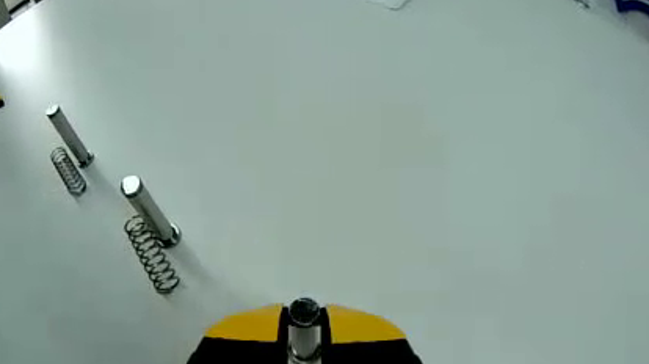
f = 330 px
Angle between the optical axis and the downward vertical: 35 degrees
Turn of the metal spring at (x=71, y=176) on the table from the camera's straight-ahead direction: 58 degrees
